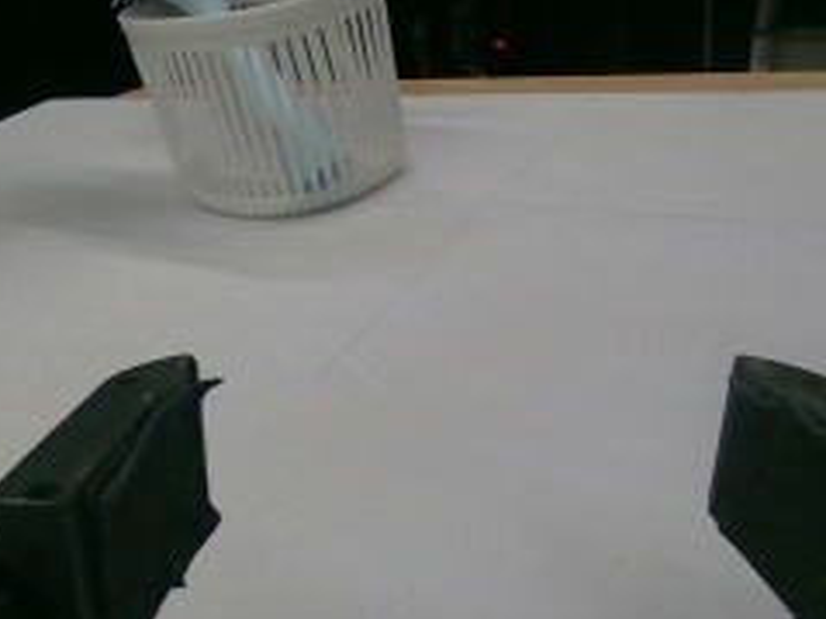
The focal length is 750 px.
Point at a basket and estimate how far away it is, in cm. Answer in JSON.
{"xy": [264, 77], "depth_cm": 31.5}
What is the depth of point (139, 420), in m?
0.08
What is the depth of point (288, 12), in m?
0.30
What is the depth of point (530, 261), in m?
0.29
